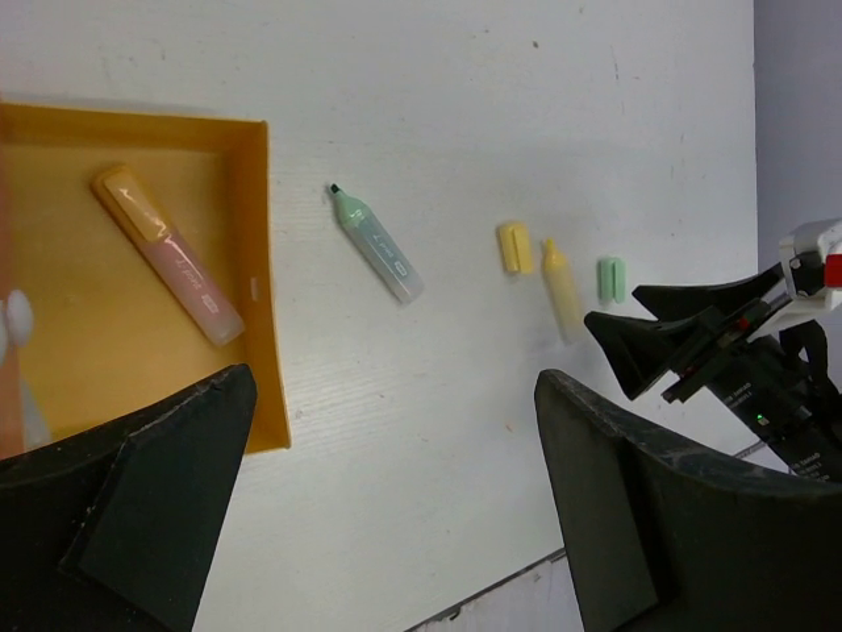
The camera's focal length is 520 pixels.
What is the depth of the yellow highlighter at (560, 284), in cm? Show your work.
True size: about 10.5 cm
Edges: (548, 239), (576, 341)
Size in the image = sqrt((576 - 548)^2 + (341 - 239)^2) = 106 px
Distance = focal length * true size / size in the image = 520 * 10.5 / 106 = 51.5 cm
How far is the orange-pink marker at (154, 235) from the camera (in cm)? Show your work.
True size: about 11.5 cm
Edges: (105, 173), (234, 338)
Size in the image = sqrt((234 - 105)^2 + (338 - 173)^2) = 209 px
Distance = focal length * true size / size in the image = 520 * 11.5 / 209 = 28.6 cm
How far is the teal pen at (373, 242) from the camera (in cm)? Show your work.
True size: about 10.3 cm
Edges: (332, 185), (414, 298)
Size in the image = sqrt((414 - 332)^2 + (298 - 185)^2) = 140 px
Distance = focal length * true size / size in the image = 520 * 10.3 / 140 = 38.3 cm
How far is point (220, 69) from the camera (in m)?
0.322
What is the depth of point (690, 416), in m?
0.621
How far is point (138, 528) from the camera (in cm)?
9.1
